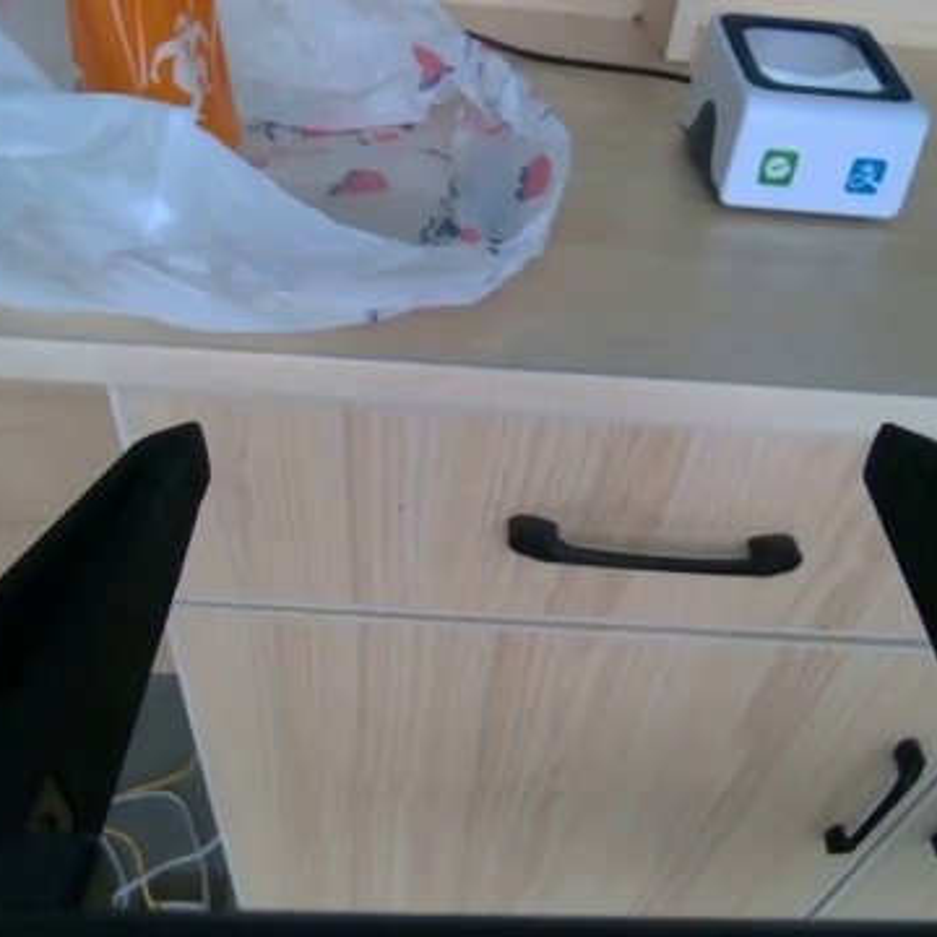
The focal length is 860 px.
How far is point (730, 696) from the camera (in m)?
0.464
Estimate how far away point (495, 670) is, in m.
0.447
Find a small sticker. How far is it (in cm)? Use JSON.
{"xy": [779, 165], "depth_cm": 42.6}
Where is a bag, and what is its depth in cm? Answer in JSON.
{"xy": [79, 206], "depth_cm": 24.9}
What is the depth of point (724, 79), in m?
0.437
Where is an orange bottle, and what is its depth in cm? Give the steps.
Position in the image: (149, 48)
Opposite edges: (81, 74), (227, 74)
Apparent span = 227 - 81 = 146 px
Real span ≈ 6.0 cm
Distance from the camera = focal length * real span / apparent span = 860 * 6.0 / 146 = 35.3 cm
